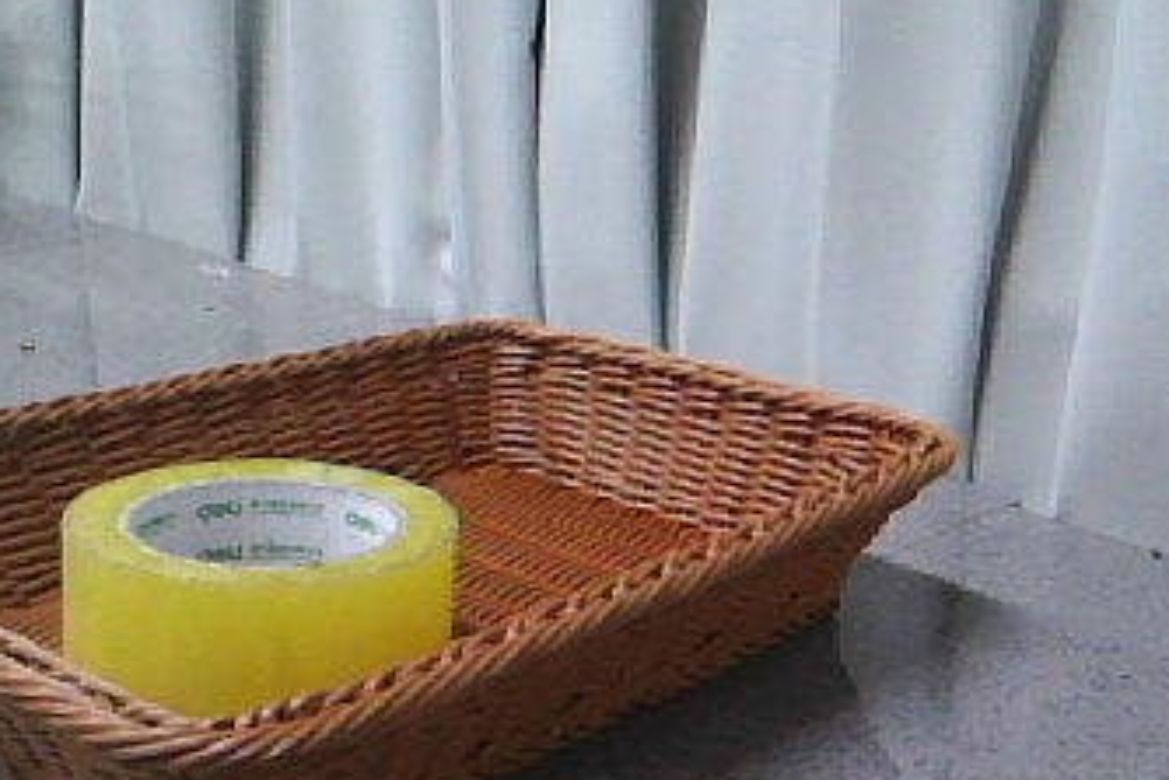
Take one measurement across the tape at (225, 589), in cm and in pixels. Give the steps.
Actual span ~ 10.4 cm
Opposite edges: (64, 587), (453, 587)
Span in the image = 453 - 64 = 389 px
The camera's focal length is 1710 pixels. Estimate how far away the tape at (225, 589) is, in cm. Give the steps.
Depth = focal length * actual span / span in the image = 1710 * 10.4 / 389 = 45.7 cm
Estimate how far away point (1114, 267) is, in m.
0.680
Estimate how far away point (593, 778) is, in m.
0.490
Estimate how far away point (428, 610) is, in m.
0.479
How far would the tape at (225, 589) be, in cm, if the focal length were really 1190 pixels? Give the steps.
Depth = focal length * actual span / span in the image = 1190 * 10.4 / 389 = 31.8 cm
